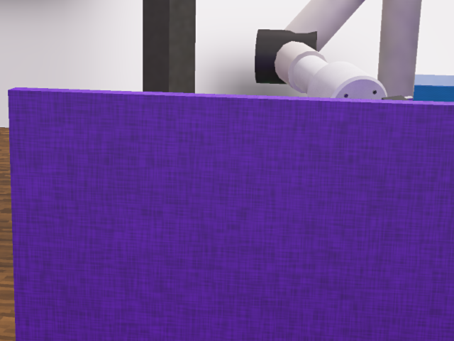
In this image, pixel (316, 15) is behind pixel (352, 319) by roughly 0.39 m.
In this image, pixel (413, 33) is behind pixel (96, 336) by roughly 0.47 m.
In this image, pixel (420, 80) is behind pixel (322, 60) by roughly 3.44 m.
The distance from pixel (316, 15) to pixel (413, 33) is 0.19 m.
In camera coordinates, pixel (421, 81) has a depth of 4.48 m.
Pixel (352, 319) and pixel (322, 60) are 0.41 m apart.
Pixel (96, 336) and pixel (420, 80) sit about 3.93 m from each other.
